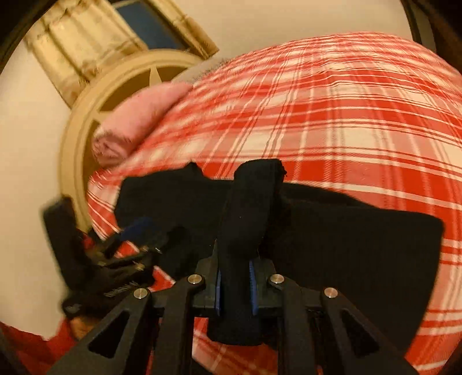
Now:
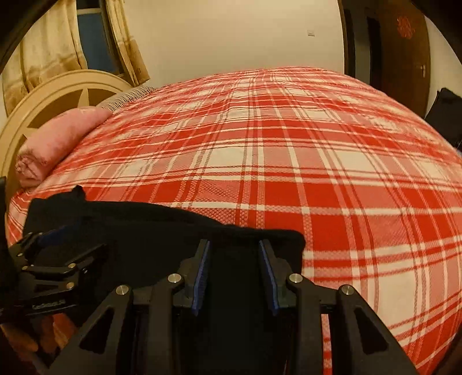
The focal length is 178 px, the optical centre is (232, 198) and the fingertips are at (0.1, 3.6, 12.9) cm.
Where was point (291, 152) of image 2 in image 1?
[412, 139]
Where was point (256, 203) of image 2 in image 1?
[399, 190]
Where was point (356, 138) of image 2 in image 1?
[453, 130]
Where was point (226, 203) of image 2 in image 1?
[374, 187]
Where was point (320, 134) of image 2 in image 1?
[428, 123]
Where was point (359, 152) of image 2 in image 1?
[458, 147]
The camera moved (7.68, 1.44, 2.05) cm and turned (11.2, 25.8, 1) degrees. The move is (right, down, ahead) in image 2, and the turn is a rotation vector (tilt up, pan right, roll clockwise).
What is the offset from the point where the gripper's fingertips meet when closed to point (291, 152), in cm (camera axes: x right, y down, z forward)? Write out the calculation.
Match in image 1: (412, 139)
Lens distortion: too large to triangulate
Depth by eye ≈ 20.8 cm
Right of the camera ≈ 7.4 cm
Down from the camera ≈ -5.7 cm
From the fingertips = (right, down, depth) - fingertips = (7.4, -5.7, 20.8) - (0.1, 3.6, 12.9) = (7.3, -9.3, 7.9) cm
Between the fingers? no
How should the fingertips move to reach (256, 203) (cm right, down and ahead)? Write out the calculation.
Match in image 1: (399, 190)
Lens distortion: too large to triangulate
Depth by eye ≈ 16.1 cm
Right of the camera = (x - centre x) · depth / focal length = (256 - 232) · 16.1 / 178 = 2.2 cm
Down from the camera = (y - centre y) · depth / focal length = (203 - 198) · 16.1 / 178 = 0.5 cm
From the fingertips = (right, down, depth) - fingertips = (2.2, 0.5, 16.1) - (0.1, 3.6, 12.9) = (2.1, -3.1, 3.2) cm
Between the fingers? no
